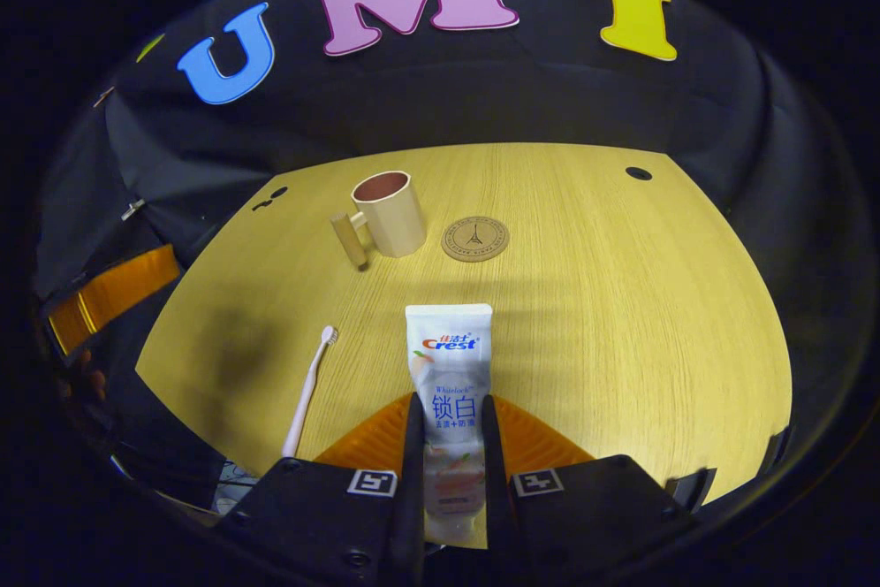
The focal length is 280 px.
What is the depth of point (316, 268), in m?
0.410
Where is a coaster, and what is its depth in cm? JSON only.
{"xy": [474, 239], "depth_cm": 39.0}
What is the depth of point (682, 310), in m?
0.252
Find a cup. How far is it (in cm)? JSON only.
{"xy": [389, 213], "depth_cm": 33.4}
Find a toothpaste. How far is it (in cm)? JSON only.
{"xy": [449, 375], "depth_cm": 13.2}
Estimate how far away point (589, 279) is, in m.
0.312
